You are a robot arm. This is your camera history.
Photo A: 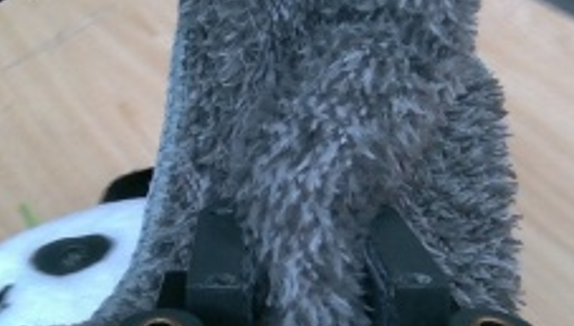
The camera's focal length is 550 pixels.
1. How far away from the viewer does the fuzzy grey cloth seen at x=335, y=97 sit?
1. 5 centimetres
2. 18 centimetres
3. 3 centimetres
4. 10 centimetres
4. 10 centimetres
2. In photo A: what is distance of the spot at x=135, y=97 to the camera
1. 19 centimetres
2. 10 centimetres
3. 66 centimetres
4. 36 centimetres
4. 36 centimetres
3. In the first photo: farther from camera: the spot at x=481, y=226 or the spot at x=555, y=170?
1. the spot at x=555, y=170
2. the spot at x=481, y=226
1. the spot at x=555, y=170
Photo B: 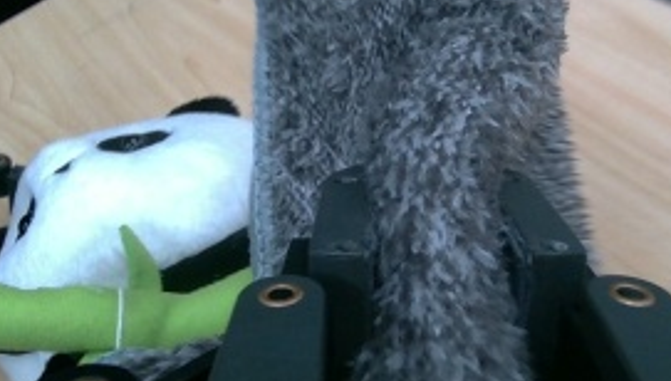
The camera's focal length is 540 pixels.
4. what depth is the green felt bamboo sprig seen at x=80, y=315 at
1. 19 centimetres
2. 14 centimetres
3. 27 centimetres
2. 14 centimetres
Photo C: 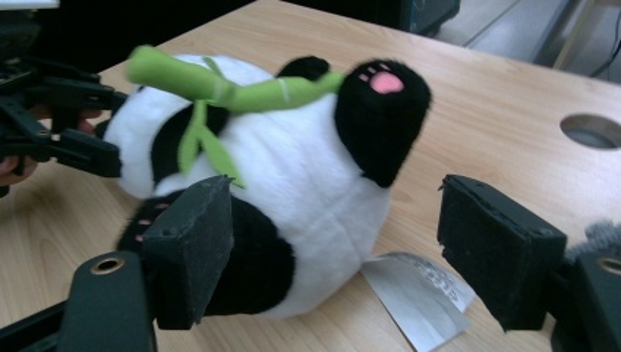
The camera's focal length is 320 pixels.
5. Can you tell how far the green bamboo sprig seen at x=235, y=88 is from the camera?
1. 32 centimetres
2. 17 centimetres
2. 17 centimetres
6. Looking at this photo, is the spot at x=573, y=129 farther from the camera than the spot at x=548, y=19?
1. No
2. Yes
1. No
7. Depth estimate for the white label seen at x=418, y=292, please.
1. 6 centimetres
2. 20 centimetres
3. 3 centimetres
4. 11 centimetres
2. 20 centimetres
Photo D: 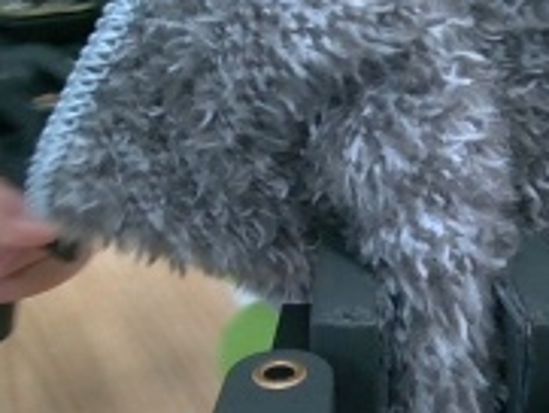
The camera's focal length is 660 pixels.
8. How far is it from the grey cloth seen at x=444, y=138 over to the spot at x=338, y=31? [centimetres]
2 centimetres.
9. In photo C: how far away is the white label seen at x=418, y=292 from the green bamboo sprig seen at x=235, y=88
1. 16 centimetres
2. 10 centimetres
1. 16 centimetres
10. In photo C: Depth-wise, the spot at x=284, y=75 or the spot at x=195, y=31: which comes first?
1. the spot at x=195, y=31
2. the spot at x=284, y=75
2. the spot at x=284, y=75
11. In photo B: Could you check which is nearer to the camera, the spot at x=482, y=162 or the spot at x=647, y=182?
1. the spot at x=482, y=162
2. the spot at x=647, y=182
1. the spot at x=482, y=162
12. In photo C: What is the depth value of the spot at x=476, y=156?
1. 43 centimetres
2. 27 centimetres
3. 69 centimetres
2. 27 centimetres
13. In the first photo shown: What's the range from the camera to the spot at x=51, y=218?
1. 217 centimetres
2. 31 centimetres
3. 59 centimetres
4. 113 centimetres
2. 31 centimetres
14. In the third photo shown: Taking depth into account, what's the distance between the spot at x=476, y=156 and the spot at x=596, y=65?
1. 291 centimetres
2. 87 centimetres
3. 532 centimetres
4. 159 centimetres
4. 159 centimetres
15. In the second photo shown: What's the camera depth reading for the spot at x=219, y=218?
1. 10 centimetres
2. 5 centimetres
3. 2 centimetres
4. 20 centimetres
4. 20 centimetres
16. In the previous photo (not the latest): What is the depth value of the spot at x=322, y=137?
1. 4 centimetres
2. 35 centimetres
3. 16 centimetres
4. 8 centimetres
3. 16 centimetres
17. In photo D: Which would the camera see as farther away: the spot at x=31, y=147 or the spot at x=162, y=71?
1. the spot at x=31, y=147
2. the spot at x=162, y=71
1. the spot at x=31, y=147
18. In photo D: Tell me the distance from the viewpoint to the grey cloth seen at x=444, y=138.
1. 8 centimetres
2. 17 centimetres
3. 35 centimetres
1. 8 centimetres
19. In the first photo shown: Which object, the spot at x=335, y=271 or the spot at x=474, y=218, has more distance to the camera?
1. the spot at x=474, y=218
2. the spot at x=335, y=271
1. the spot at x=474, y=218
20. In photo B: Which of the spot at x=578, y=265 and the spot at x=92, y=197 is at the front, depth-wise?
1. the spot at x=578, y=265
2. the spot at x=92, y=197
1. the spot at x=578, y=265
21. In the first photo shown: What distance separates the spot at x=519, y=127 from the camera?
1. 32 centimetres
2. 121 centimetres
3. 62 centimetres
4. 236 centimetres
1. 32 centimetres
